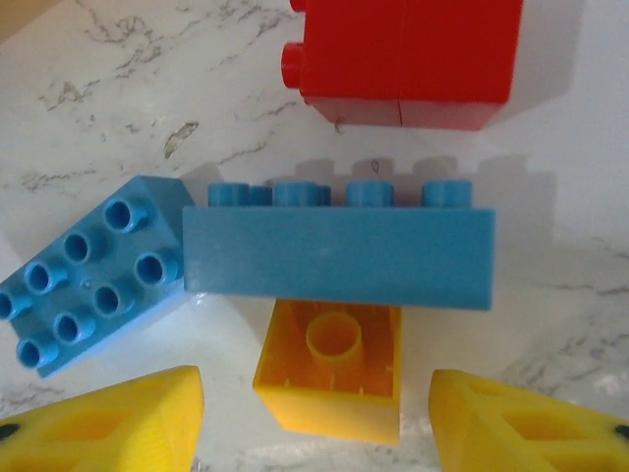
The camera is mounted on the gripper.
Question: If I put my fingers on the right side of the blue studded lego at (88,285), from the camera's view, are they between the blue studded lego at (88,285) and the upturned yellow lego at (329,369)?
Answer: Yes.

Question: Suppose a caption reads 'the blue studded lego at (88,285) appears on the right side of the red lego at (407,59)'. Is the caption in error?
Answer: Yes.

Question: If the photo is cropped starting at the lower edge, would the red lego at (407,59) be removed before the blue studded lego at (88,285)?
Answer: No.

